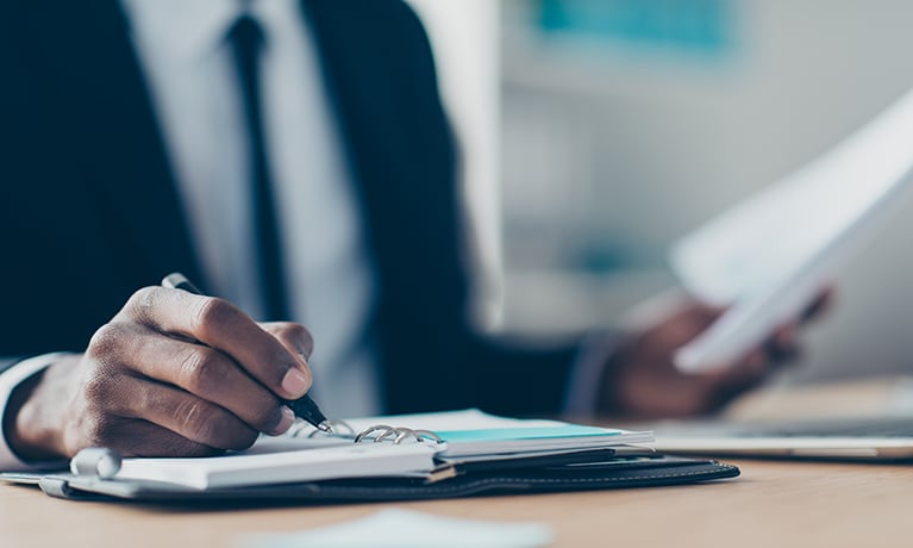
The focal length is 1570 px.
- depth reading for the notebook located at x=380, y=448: 28.4 inches.
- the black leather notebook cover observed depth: 27.2 inches.
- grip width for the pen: 0.4 inches.
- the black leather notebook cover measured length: 12.9 inches.
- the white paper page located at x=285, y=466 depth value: 26.7 inches.
